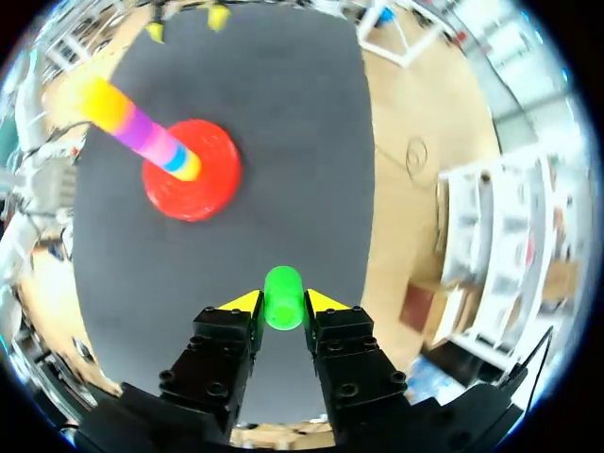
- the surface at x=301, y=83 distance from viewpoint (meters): 0.319
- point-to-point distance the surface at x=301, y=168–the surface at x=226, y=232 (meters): 0.163
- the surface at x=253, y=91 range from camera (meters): 0.311
